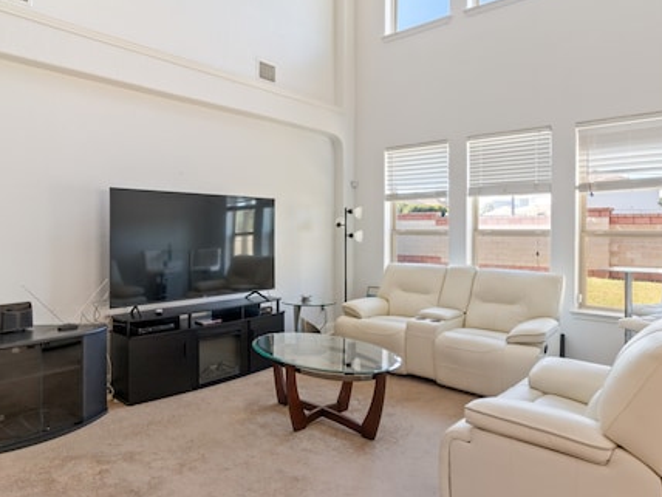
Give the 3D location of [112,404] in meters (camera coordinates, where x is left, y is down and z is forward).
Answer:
(1.69, 1.20, 3.57)

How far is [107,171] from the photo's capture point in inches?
152

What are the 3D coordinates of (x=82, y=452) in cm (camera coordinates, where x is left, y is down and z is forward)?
(150, 123, 281)

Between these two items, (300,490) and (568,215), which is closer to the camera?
(300,490)

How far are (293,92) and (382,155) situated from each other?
136 centimetres

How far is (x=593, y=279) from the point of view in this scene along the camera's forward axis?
4.17 meters

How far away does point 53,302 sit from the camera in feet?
11.9

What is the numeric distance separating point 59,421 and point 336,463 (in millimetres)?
1890

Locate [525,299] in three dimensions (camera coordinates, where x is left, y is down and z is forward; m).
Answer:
(-1.79, 0.46, 4.07)

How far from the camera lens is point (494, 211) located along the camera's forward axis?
4766 millimetres

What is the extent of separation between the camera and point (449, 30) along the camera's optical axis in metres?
4.97

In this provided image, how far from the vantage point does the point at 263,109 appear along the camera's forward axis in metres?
4.76

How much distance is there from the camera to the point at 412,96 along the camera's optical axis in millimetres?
5294

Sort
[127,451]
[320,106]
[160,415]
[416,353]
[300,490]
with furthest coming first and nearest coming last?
[320,106]
[416,353]
[160,415]
[127,451]
[300,490]

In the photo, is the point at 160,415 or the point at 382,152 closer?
the point at 160,415

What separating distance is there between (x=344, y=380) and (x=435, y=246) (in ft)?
9.27

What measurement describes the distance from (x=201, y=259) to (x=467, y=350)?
2.46 metres

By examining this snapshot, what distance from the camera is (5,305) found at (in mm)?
3238

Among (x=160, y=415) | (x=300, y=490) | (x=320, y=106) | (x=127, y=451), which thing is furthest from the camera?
(x=320, y=106)

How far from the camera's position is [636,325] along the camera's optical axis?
290cm

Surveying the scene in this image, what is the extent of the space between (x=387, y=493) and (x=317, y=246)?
3624 mm

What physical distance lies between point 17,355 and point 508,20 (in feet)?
16.8

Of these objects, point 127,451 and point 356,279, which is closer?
point 127,451
